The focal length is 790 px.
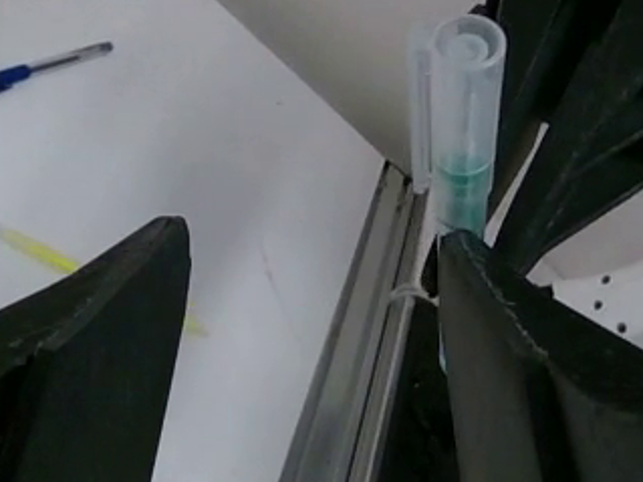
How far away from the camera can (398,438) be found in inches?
24.04

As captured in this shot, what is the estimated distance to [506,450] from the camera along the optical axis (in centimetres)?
9.2

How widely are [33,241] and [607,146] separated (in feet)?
1.258

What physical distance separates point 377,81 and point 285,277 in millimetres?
279

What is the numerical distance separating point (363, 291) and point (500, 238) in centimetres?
49.8

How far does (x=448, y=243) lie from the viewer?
135mm

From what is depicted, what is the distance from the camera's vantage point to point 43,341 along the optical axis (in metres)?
0.089

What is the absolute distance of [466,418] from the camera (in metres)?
0.117

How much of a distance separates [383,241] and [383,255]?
0.017m

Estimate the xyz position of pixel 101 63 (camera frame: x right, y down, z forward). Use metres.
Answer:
(-0.166, -0.134, 0.592)

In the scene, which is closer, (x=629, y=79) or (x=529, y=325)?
(x=529, y=325)

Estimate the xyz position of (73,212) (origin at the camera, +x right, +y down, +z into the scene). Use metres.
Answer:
(-0.160, -0.019, 0.517)

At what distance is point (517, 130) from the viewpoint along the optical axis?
0.183 metres

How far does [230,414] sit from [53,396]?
0.458 meters

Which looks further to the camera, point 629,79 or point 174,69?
point 174,69

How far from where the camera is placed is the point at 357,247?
0.703 m

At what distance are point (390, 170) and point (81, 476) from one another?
0.730 m

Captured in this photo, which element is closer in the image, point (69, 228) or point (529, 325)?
point (529, 325)

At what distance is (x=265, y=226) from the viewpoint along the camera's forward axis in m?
0.632

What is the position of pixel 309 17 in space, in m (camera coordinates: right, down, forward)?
(-0.012, -0.224, 0.777)

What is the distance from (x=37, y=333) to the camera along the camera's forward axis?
0.091 metres

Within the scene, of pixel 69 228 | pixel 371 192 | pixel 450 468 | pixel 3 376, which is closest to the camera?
pixel 3 376

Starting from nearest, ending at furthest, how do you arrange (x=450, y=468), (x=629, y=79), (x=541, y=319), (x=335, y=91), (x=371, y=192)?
(x=541, y=319)
(x=629, y=79)
(x=450, y=468)
(x=371, y=192)
(x=335, y=91)
